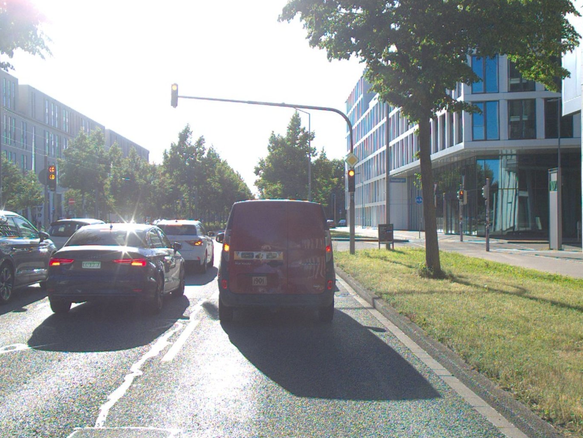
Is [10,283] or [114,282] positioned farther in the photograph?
[10,283]

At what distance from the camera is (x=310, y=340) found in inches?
343

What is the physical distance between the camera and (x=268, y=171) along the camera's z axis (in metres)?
69.9

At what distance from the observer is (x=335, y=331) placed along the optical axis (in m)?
9.57

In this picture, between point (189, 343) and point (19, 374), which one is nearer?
point (19, 374)

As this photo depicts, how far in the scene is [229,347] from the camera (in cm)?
951

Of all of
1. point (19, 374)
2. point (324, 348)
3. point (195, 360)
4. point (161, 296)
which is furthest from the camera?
point (161, 296)

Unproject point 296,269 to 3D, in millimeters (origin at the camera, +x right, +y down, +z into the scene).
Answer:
(71, 694, 9966)

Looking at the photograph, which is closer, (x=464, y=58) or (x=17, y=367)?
(x=17, y=367)

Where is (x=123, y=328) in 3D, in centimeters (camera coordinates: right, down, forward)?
(-238, 148, 982)

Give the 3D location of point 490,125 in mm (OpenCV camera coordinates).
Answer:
(15155, -6761, 52689)

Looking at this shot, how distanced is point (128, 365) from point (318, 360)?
6.68ft

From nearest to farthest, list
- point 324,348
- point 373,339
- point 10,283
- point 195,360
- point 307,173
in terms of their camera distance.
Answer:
point 195,360 < point 324,348 < point 373,339 < point 10,283 < point 307,173

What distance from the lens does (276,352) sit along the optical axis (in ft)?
26.5

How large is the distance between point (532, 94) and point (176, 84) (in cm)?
3416

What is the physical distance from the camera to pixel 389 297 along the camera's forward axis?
12376 mm

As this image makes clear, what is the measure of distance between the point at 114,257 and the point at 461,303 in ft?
18.4

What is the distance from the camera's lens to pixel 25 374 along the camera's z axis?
687 cm

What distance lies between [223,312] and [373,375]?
3.83 meters

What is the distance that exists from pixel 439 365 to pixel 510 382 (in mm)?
1398

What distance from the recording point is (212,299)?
1321 cm

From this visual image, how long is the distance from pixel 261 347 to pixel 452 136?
169 ft

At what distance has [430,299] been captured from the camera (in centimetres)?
1187
